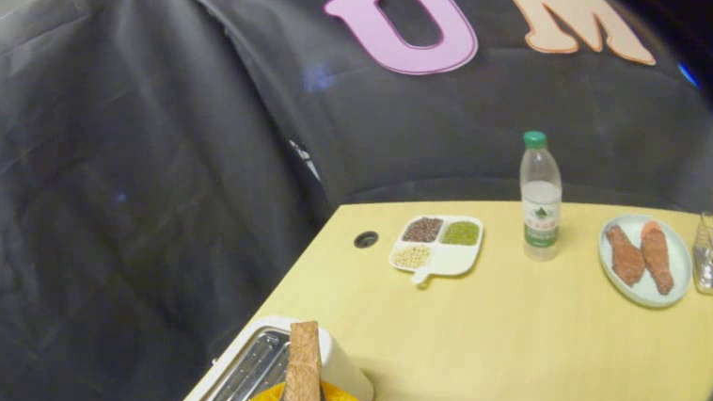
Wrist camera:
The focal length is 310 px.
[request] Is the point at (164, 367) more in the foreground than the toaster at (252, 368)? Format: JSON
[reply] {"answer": false}
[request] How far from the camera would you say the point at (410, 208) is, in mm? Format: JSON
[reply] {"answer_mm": 710}
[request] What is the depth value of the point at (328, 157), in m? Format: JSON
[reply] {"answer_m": 0.836}
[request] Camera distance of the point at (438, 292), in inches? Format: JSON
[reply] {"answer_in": 17.7}
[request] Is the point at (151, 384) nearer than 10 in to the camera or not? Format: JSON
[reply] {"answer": false}
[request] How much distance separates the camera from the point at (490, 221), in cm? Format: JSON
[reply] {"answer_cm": 57.5}
